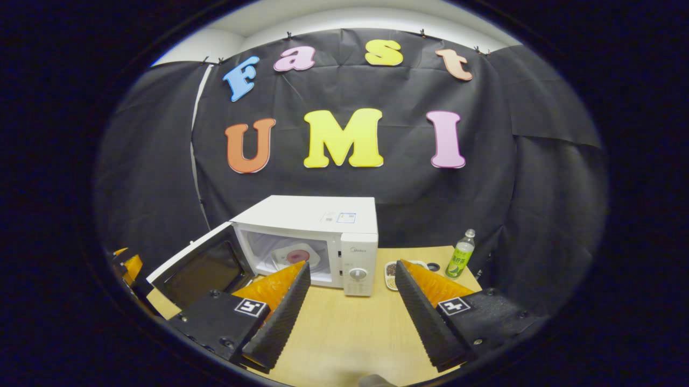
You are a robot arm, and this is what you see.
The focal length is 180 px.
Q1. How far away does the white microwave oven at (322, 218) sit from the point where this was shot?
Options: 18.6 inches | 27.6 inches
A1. 18.6 inches

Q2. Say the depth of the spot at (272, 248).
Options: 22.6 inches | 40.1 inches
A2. 22.6 inches

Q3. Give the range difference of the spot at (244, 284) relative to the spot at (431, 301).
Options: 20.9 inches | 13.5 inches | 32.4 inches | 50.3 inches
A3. 13.5 inches

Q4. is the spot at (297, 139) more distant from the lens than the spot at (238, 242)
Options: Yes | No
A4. Yes

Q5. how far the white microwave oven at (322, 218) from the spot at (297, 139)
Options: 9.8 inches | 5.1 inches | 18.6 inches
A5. 18.6 inches

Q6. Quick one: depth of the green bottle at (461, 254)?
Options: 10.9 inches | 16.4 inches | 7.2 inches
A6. 16.4 inches

